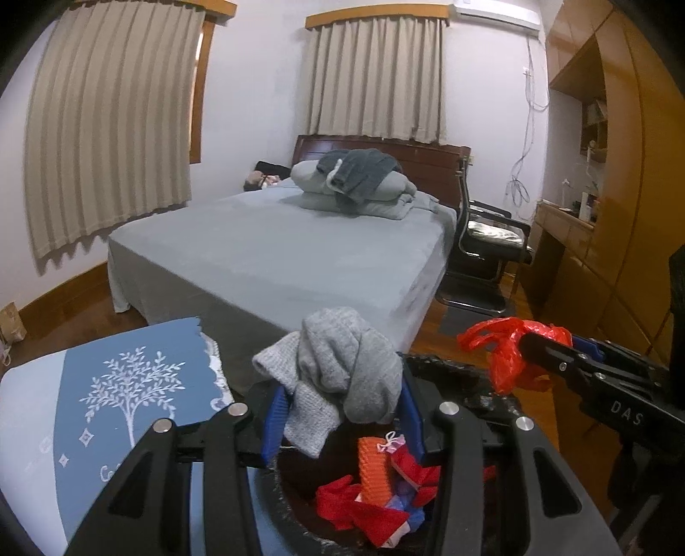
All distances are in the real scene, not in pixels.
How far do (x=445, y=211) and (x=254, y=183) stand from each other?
1988mm

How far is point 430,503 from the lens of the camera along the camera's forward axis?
278 mm

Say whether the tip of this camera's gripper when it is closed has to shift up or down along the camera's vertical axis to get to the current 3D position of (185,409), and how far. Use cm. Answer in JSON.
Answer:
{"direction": "down", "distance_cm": 12.6}

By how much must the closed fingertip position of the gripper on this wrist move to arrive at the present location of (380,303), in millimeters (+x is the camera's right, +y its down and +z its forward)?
(94, -6, 513)

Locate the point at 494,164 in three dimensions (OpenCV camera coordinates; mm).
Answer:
(1331, -1117, 1821)

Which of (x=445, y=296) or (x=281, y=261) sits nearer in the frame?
(x=281, y=261)

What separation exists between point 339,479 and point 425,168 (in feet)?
7.626

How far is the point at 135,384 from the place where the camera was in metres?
0.295

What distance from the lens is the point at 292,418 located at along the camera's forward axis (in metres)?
0.094

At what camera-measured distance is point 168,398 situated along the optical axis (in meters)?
0.292

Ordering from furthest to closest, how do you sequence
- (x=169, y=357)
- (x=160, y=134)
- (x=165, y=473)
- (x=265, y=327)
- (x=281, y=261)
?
(x=160, y=134) > (x=281, y=261) > (x=265, y=327) > (x=169, y=357) > (x=165, y=473)

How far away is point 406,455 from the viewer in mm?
326

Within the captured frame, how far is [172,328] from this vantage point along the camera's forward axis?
427 millimetres

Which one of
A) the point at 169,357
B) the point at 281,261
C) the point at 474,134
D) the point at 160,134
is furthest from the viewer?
the point at 474,134

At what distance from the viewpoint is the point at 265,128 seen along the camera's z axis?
8.470 feet

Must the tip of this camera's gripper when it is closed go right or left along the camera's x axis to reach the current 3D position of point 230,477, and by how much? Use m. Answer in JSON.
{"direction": "left", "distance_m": 0.026}

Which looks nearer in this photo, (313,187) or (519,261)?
(519,261)

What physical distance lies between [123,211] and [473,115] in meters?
3.022

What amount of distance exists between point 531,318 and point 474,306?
0.498 m

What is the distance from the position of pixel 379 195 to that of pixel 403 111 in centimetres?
122.4

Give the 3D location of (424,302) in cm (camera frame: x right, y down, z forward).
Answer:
(35.4, 4.7, 110.1)

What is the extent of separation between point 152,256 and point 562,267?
2.148 m

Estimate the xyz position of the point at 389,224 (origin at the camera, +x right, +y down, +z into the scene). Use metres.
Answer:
(0.252, -0.357, 1.353)

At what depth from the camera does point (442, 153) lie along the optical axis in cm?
193.6

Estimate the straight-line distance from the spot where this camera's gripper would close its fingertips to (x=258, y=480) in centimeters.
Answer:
21.8

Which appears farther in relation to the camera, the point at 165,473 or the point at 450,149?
the point at 450,149

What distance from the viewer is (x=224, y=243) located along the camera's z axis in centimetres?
95.5
